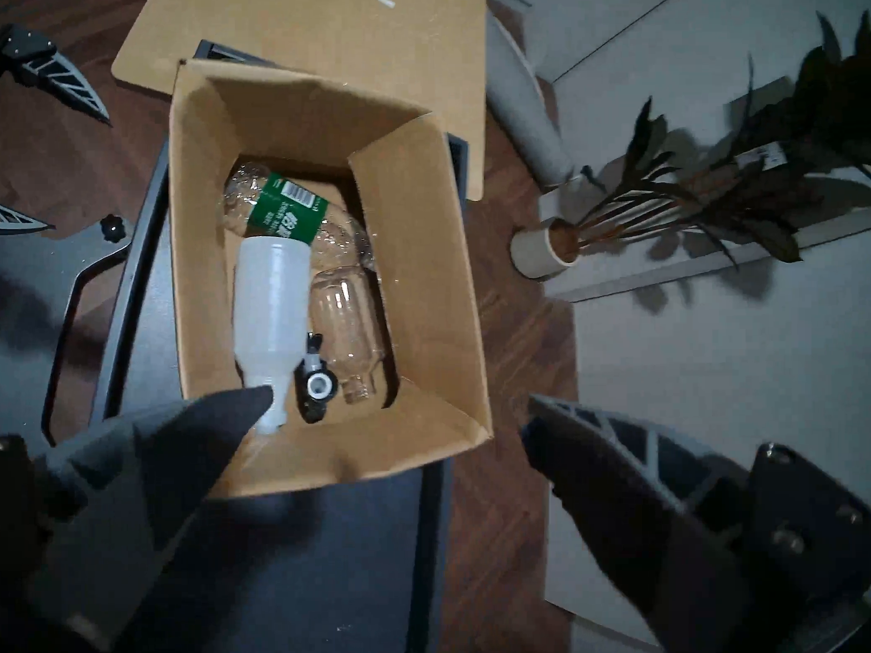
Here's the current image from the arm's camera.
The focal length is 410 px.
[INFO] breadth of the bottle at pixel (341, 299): 6.0 centimetres.
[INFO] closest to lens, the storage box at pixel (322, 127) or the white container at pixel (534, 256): The storage box.
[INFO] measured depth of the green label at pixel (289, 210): 39.7 centimetres.
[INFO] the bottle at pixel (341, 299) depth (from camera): 43.1 centimetres.
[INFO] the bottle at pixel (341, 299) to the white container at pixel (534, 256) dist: 143.6 centimetres.
